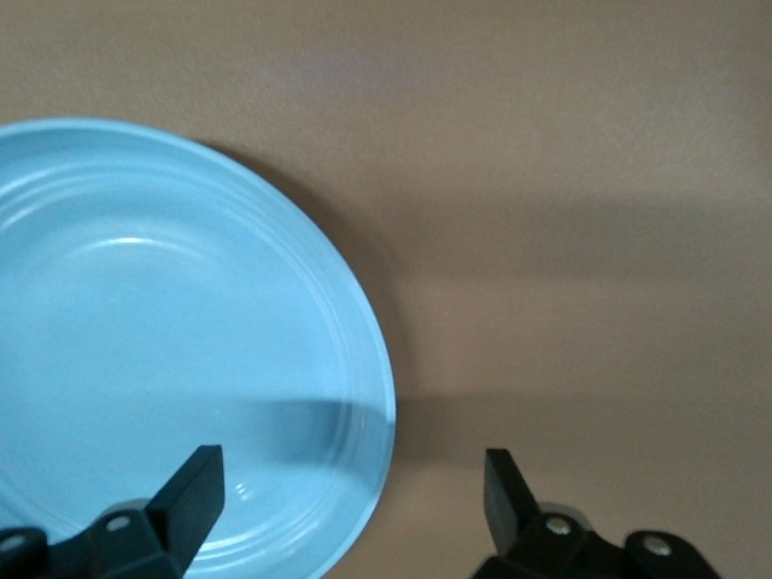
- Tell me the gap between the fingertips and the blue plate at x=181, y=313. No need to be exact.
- 9 cm
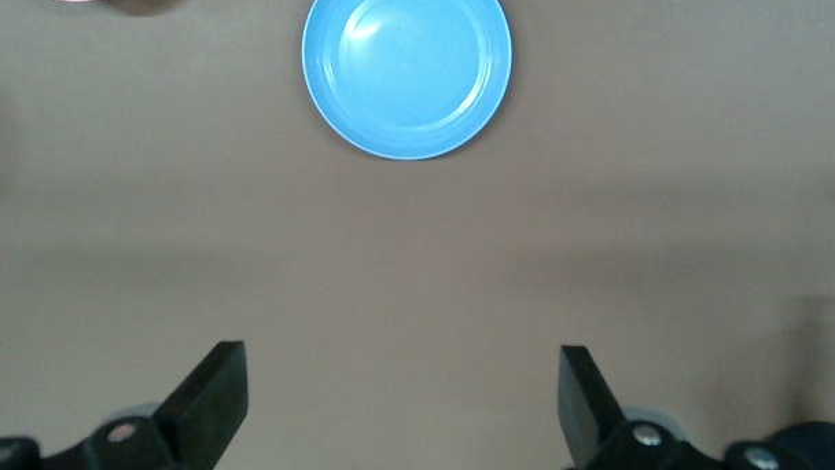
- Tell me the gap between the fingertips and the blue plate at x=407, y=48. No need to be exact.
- 40 cm
